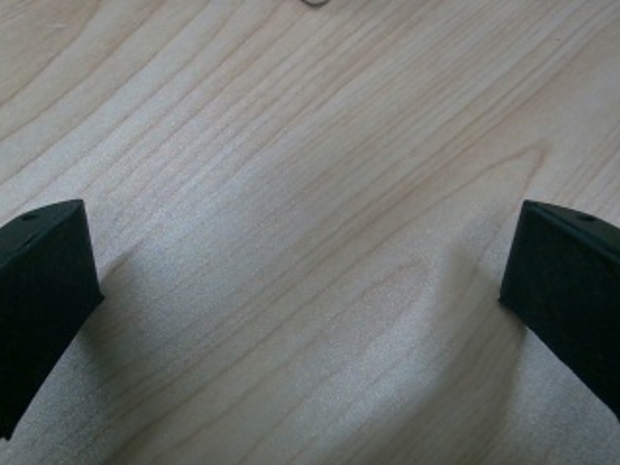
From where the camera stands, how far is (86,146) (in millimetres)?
106

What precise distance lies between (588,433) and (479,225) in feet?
0.16

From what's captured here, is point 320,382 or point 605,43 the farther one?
point 605,43

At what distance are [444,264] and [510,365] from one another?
0.03 metres

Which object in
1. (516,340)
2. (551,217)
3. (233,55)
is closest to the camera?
(551,217)

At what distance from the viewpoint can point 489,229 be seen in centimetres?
10.7

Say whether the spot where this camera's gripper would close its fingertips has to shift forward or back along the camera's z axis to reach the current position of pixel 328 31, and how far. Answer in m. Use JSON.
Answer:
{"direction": "forward", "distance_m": 0.020}

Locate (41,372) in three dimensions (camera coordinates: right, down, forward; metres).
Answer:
(-0.043, 0.022, 0.063)

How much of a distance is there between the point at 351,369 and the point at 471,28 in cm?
10.8

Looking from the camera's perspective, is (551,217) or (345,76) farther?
(345,76)

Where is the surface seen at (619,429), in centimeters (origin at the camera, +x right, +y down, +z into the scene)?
(6.4, 4.1, 9.3)

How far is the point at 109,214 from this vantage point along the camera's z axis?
100 millimetres

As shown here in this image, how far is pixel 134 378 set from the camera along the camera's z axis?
0.09 meters

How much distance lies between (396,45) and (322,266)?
0.07 meters

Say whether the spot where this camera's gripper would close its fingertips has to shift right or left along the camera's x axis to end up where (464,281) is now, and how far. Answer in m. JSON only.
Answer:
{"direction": "right", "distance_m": 0.041}

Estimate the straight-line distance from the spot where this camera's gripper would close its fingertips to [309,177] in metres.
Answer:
0.01

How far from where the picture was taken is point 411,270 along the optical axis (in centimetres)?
10.2

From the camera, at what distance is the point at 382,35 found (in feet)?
0.42

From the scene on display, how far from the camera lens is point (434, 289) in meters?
0.10

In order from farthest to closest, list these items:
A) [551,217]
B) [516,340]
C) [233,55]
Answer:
[233,55] > [516,340] > [551,217]

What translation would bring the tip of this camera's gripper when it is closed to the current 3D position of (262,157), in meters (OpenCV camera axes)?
(-0.008, -0.015, 0.002)

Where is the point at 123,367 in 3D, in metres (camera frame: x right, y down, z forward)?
(-0.041, 0.029, 0.088)

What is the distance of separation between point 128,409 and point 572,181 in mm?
121

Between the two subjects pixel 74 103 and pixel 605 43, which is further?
pixel 605 43

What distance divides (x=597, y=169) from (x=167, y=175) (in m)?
0.11

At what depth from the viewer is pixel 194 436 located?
0.08 metres

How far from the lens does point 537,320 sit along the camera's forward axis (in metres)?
0.08
